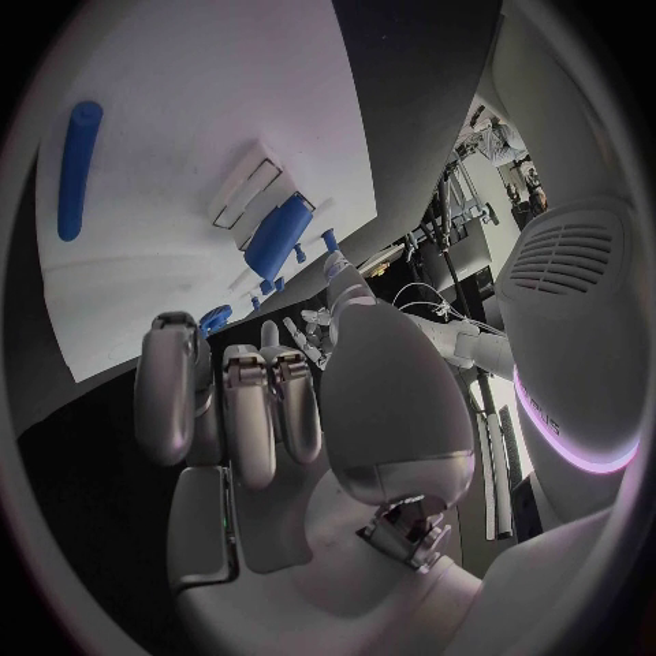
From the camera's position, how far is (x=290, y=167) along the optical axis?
0.392 feet

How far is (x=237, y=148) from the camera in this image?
8.2cm

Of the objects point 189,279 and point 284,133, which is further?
point 189,279

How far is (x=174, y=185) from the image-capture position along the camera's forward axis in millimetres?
73

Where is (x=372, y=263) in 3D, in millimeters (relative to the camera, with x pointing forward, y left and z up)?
(1404, -390, 413)

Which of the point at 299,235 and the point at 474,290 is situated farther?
the point at 474,290

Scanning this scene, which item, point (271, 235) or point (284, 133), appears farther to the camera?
point (271, 235)

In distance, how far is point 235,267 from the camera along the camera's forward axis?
20.8 centimetres

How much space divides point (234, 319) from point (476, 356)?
650 mm

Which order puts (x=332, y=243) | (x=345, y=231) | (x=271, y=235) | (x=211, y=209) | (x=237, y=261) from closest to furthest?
(x=211, y=209) < (x=271, y=235) < (x=237, y=261) < (x=332, y=243) < (x=345, y=231)

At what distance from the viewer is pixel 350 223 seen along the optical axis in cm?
28.3

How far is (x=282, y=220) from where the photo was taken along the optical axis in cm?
12.9

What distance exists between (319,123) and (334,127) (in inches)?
0.58

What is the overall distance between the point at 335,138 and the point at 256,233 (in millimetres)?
88

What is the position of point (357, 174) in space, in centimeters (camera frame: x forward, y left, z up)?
(16.9, -3.6, 13.2)

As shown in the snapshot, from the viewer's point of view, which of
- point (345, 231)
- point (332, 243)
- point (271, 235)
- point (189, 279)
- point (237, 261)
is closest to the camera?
point (271, 235)

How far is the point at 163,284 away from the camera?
0.443 ft

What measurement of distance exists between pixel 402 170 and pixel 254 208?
208 millimetres

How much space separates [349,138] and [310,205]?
2.23 inches

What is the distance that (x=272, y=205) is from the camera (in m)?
0.124

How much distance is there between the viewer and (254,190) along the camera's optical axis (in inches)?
4.16

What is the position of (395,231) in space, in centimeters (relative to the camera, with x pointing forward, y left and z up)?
(53.1, -23.0, 24.6)

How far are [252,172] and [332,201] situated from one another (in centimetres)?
12.4
